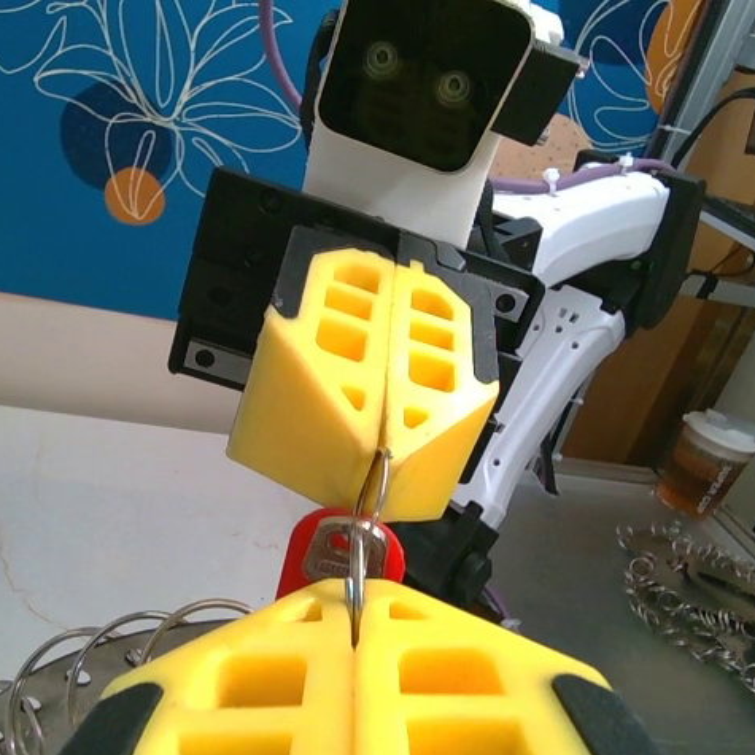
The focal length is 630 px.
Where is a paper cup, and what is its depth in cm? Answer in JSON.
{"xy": [704, 461], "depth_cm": 81.5}
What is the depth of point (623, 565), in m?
0.715
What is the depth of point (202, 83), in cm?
62.2
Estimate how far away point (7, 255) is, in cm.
67.3
